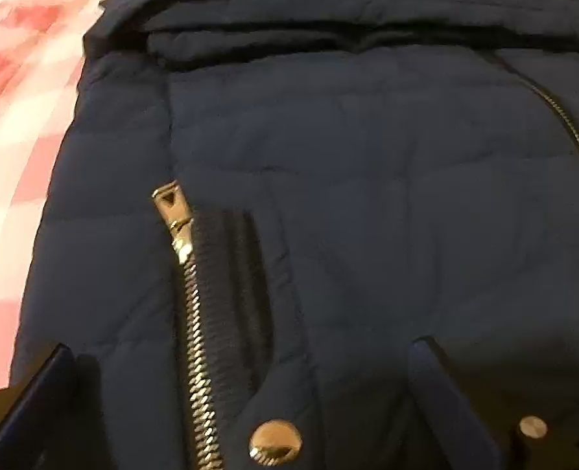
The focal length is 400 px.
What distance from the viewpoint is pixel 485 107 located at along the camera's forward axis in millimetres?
183

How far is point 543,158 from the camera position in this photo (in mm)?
162

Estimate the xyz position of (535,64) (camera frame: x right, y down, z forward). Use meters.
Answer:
(0.171, -0.114, 0.218)

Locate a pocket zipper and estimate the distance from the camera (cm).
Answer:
(200, 359), 11.4 cm

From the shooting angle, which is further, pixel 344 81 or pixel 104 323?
pixel 344 81

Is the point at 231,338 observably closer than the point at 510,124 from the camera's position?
Yes

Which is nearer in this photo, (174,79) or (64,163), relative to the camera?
(64,163)

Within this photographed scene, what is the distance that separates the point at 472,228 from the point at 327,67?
120mm

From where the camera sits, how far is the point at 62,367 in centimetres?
9.6

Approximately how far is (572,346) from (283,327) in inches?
3.97

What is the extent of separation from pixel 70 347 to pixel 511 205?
0.172m

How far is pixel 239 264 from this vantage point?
0.133 m

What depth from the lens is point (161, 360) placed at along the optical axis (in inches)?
4.46

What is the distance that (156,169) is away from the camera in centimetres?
16.1

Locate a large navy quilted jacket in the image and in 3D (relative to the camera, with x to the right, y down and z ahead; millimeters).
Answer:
[372,170], at (33, -26, 157)

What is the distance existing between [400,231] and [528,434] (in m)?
0.086

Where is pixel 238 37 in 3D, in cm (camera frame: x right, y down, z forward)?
(-2.6, -11.4, 20.9)

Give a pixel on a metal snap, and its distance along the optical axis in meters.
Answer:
(276, 441), 0.098 meters

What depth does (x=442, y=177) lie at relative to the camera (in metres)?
0.155

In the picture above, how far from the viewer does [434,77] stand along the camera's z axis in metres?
0.199
